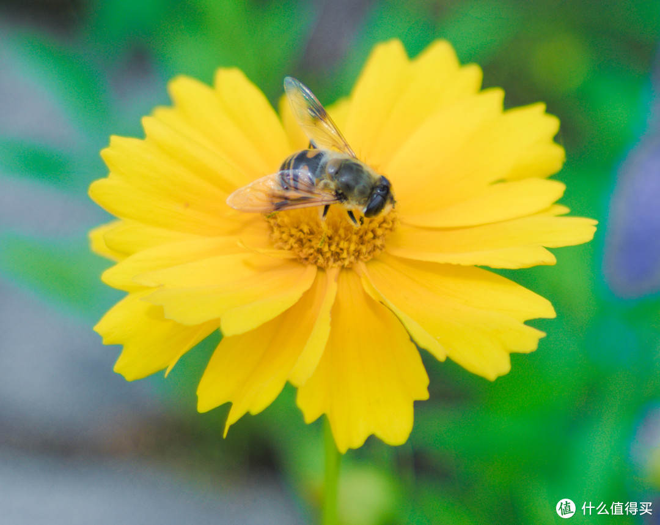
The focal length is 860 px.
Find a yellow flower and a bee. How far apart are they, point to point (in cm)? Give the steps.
Yellow flower: pixel (335, 267), depth ≈ 9.3 cm
Bee: pixel (316, 171), depth ≈ 9.4 cm
Offset across the image ≈ 1.1 cm
Depth offset = 9.4 - 9.3 = 0.1 cm
Straight-line distance = sqrt(offset across the image^2 + depth offset^2) = sqrt(1.1^2 + 0.1^2) = 1.1 cm
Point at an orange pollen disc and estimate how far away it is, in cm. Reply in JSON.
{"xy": [329, 235], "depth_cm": 9.4}
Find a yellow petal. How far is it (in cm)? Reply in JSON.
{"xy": [494, 240], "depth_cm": 9.3}
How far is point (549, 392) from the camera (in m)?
0.117
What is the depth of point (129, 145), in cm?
9.3
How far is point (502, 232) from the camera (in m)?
0.093
